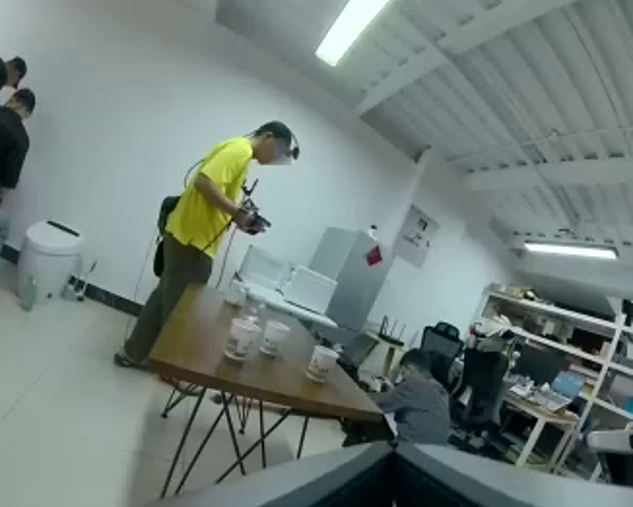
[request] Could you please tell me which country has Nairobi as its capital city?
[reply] Kenya
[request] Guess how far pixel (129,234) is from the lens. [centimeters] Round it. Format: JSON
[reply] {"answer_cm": 250}
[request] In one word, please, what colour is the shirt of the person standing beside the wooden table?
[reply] Yellow
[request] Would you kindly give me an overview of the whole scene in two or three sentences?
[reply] The scene is an indoor workspace seen at a tilt, with white walls, a ribbed ceiling and bright strip lights. A person wearing headgear stands beside a wooden table with thin metal legs, which has several cups on it. On the right, someone is low down near office chairs, desks and cluttered shelves, while more people are partly visible at the left edge.
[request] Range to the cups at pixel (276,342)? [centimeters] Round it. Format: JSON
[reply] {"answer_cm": 86}
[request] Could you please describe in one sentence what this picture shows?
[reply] A tilted view of a white-walled office or workshop shows a person standing by a wooden table with cups on it while using a handheld device, with other people and desks around the room.
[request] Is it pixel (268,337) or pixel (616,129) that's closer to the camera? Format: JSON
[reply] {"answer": "pixel (268,337)"}
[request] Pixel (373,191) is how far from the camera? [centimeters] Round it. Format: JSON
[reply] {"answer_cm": 314}
